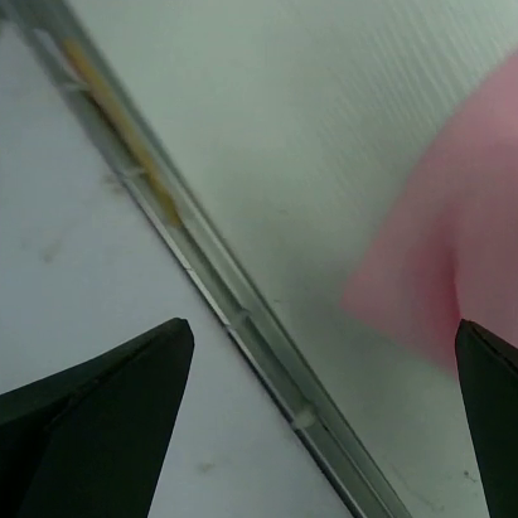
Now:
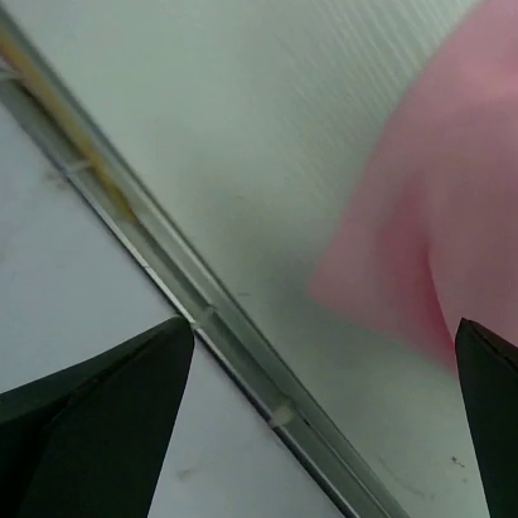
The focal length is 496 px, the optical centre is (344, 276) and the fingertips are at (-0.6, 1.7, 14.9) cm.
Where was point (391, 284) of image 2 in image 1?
[418, 299]
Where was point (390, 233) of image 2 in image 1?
[419, 252]
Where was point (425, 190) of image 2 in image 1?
[454, 216]
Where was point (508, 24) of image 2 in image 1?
out of view
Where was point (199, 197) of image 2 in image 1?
[242, 207]
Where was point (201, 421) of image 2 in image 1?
[226, 419]
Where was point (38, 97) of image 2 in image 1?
[104, 108]
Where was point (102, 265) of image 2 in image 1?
[148, 265]
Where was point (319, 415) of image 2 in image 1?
[338, 420]
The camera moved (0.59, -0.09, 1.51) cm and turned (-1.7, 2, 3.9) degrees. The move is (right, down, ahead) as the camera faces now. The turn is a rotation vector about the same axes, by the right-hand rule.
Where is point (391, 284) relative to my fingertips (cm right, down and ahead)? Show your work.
In image 1: (418, 299)
Lens distortion: small
With the camera's turn undone = (418, 299) rotated by (1.7, -2, -3.9) degrees = (401, 280)
Shift in x = 401 - 391 = 10 px
Pixels from centre = 401 - 344 = 57 px
Depth = (focal length × move right - pixels from centre × move ahead) / shift = (496 × 0.59 - 57 × 1.51) / 10 = (292.64 - 86.07) / 10 = 206.57 / 10 = 20.7 cm
Right of the camera = (x - centre x) × depth / focal length = (391 - 344) × 20.7 / 496 = 2.0 cm
Down from the camera = (y - centre y) × depth / focal length = (284 - 276) × 20.7 / 496 = 0.3 cm
Offset = (right, down, depth) - fingertips = (2.0, 0.3, 20.7) - (-0.6, 1.7, 14.9) = (2.6, -1.4, 5.8) cm
Between the fingers? no
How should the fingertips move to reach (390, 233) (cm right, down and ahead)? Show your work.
In image 1: (419, 252)
Lens distortion: small
With the camera's turn undone = (419, 252) rotated by (1.7, -2, -3.9) degrees = (399, 233)
Shift in x = 399 - 390 = 9 px, too small to triangulate
Depth by eye ≈ 20.0 cm
Right of the camera = (x - centre x) × depth / focal length = (390 - 344) × 20.0 / 496 = 1.9 cm
Down from the camera = (y - centre y) × depth / focal length = (233 - 276) × 20.0 / 496 = -1.7 cm
Offset = (right, down, depth) - fingertips = (1.9, -1.7, 20.0) - (-0.6, 1.7, 14.9) = (2.5, -3.4, 5.1) cm
Between the fingers? no
